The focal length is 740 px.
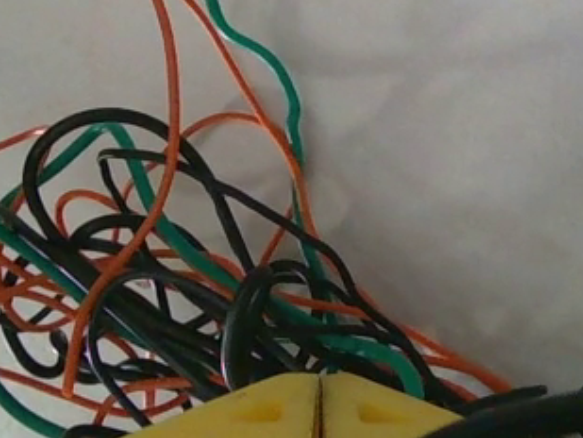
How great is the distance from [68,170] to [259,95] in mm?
63

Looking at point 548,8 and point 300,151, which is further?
point 300,151

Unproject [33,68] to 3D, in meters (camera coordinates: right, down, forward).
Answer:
(-0.071, -0.041, 0.203)

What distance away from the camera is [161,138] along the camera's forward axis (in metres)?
0.185

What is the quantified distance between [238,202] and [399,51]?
2.10 inches

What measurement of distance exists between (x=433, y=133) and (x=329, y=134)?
0.079 feet

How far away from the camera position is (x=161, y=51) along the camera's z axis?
0.182m

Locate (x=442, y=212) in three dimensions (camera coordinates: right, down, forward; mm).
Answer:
(32, -2, 157)

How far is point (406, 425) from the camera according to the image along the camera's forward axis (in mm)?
78

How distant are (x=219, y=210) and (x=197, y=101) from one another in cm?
2.8

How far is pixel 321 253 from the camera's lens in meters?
0.169

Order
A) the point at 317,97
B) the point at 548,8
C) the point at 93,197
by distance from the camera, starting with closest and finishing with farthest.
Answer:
the point at 548,8
the point at 317,97
the point at 93,197

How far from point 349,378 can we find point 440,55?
8.3cm

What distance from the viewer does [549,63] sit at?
0.141 meters

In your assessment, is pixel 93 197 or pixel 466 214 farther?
pixel 93 197

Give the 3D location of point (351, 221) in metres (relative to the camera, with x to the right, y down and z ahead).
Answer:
(0.014, 0.000, 0.167)

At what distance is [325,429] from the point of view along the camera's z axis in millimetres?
79

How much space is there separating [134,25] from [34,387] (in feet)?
0.350

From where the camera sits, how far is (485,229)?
0.502 feet

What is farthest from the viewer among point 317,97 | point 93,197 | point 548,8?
point 93,197

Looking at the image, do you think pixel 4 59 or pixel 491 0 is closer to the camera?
pixel 491 0

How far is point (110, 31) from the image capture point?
0.188m

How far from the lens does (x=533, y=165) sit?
146 millimetres
